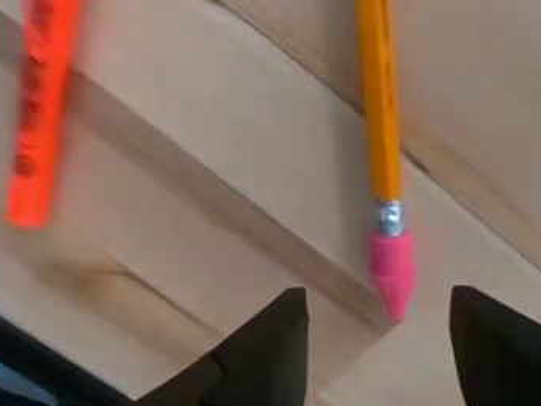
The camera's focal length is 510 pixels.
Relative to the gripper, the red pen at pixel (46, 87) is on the left.
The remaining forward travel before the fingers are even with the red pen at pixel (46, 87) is 3 centimeters.
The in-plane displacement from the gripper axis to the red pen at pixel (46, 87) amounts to 8 centimeters to the left and 4 centimeters up.
